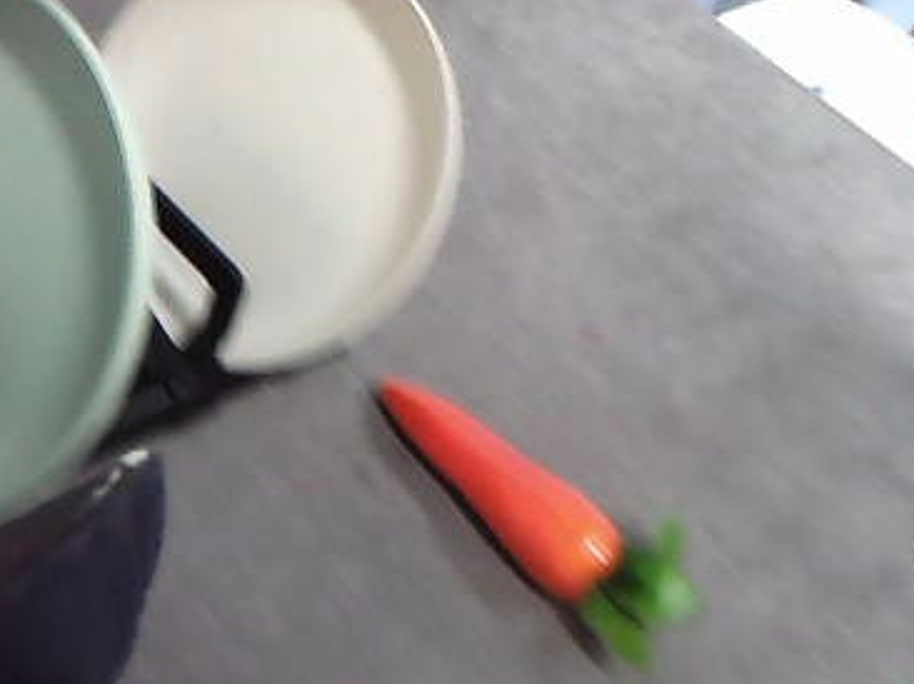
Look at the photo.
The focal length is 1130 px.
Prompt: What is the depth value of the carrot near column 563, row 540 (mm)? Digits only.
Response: 492

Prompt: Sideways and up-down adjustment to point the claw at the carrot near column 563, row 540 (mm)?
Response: right 5 / down 216

